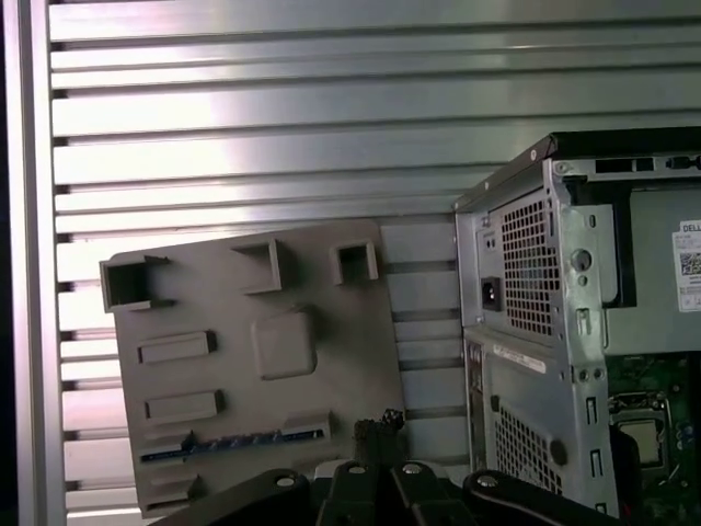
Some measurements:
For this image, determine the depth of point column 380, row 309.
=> 34.8 cm.
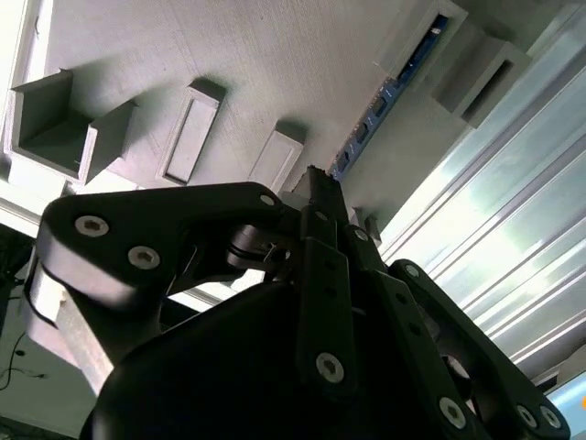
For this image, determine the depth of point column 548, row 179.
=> 21.2 cm.
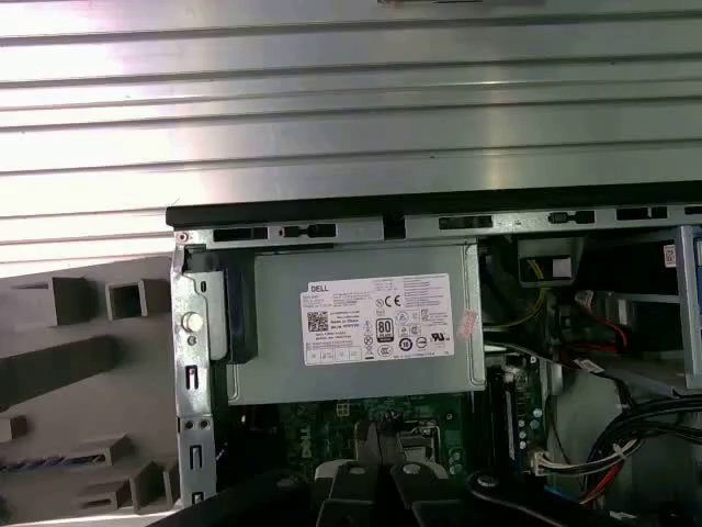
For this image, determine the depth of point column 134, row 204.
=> 37.8 cm.
